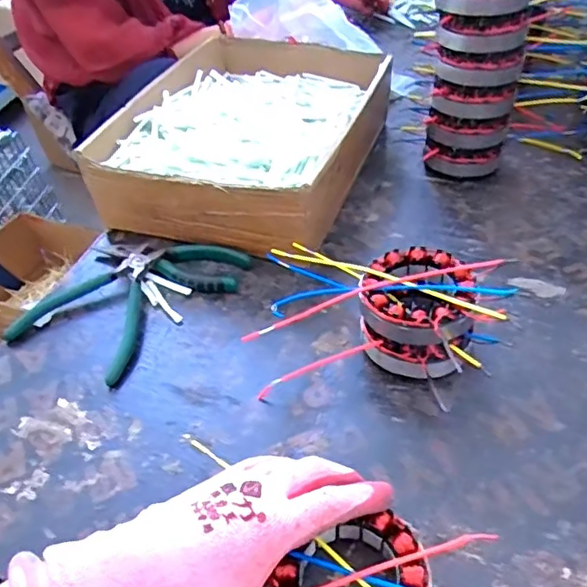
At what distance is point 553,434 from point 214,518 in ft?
0.82

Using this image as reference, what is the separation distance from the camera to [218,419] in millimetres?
432

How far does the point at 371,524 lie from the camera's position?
337mm

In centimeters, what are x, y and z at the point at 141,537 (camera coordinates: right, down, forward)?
(-7.4, 11.8, 27.9)

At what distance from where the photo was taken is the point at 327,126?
0.61 meters

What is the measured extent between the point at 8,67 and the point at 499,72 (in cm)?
86.9

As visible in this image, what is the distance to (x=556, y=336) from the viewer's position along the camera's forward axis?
467 mm

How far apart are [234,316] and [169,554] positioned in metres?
0.26

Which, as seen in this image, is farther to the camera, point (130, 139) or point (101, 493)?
point (130, 139)

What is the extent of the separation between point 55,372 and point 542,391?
1.248ft

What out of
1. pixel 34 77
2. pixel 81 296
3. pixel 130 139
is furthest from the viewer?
pixel 34 77

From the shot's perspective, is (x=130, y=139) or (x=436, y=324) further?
(x=130, y=139)

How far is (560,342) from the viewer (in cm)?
46.2

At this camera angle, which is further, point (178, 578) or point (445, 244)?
point (445, 244)

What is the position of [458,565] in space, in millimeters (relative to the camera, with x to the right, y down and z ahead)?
(99, 162, 344)

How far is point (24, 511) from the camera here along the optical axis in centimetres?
38.7

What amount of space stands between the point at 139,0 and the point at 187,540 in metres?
0.87

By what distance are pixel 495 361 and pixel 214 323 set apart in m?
0.23

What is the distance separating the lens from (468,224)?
58.5 centimetres

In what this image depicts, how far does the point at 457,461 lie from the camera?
39.5 centimetres

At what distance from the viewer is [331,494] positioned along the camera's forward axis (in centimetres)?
31.4

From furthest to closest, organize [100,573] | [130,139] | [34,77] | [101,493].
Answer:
[34,77]
[130,139]
[101,493]
[100,573]

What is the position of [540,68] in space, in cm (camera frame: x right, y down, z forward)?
(26.6, -24.2, 61.9)
